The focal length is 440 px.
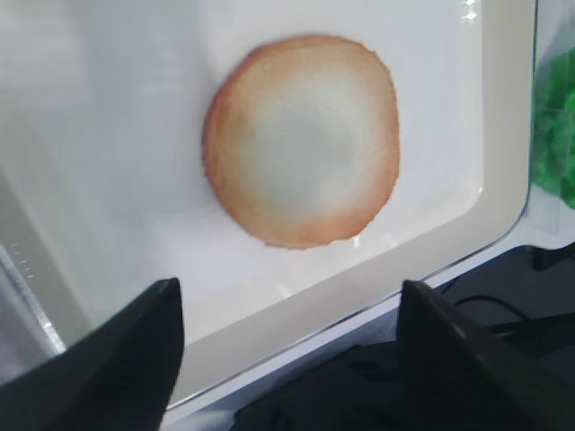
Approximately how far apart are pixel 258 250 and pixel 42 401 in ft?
0.503

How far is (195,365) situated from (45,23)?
0.155 metres

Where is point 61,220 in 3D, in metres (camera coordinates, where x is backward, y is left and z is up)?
(-0.172, 0.088, -0.010)

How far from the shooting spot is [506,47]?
0.723ft

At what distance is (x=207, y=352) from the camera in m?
0.214

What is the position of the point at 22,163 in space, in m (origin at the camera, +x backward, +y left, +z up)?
(-0.158, 0.095, 0.011)

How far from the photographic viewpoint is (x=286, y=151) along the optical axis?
0.188 meters

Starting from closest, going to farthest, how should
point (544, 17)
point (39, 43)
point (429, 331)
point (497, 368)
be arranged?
point (497, 368) → point (429, 331) → point (39, 43) → point (544, 17)

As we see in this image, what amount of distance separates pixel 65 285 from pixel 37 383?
0.397 feet

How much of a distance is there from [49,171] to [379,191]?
0.143m

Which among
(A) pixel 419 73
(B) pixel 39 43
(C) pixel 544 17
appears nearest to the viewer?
(B) pixel 39 43

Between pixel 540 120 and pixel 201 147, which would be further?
pixel 540 120

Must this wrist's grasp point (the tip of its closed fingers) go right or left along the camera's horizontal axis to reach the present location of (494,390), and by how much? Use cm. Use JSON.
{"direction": "right", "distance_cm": 3.2}

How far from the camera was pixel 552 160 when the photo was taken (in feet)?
0.865

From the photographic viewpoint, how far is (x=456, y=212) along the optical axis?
0.894 feet

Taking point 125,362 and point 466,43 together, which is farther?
point 466,43

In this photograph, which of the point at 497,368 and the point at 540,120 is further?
the point at 540,120

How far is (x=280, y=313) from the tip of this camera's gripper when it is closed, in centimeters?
11.2

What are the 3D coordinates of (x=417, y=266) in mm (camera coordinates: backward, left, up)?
(-249, -73, -40)

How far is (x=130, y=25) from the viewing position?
15.8cm

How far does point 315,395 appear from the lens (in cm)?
48.8

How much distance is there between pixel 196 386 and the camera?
7.94 inches

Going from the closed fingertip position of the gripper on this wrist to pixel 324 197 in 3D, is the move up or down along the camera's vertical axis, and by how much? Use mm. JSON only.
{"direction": "up", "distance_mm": 27}

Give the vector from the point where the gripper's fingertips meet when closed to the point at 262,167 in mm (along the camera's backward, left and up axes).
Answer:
(-65, 12, 40)

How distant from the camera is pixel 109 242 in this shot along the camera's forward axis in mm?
183

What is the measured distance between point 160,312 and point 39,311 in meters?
0.106

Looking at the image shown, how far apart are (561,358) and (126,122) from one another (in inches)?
17.25
